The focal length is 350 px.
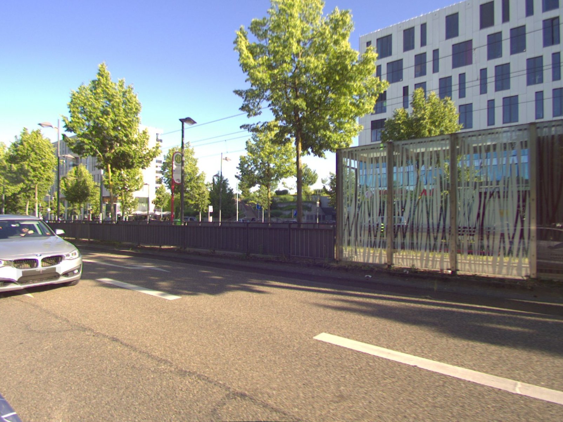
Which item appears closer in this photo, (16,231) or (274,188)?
(16,231)

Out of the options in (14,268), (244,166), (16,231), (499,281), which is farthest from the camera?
(244,166)

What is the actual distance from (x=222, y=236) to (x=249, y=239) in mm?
1167

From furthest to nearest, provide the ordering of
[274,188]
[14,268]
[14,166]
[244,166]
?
[274,188], [244,166], [14,166], [14,268]

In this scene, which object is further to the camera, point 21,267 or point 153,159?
point 153,159

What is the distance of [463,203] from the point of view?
266 inches

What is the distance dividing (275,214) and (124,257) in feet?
163

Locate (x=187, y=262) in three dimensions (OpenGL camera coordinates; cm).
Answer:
(-279, -149, -1028)

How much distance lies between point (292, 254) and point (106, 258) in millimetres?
6882

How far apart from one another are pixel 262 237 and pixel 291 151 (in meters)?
15.4

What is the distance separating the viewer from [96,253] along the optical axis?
1296cm

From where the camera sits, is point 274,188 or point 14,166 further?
point 274,188

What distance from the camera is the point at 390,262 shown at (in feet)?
25.4

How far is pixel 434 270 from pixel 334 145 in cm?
456

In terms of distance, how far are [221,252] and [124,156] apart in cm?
826

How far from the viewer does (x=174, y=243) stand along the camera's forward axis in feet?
39.4

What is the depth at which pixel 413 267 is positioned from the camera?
753cm

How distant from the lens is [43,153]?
67.2ft

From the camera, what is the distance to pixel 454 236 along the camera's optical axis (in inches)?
268

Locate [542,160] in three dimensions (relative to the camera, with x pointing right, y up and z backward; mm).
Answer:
(4348, 827, -6179)

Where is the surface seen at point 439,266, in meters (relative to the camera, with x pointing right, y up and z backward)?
(3.08, -1.05, -7.09)

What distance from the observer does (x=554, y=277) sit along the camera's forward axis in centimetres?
605

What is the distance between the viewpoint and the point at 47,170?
832 inches
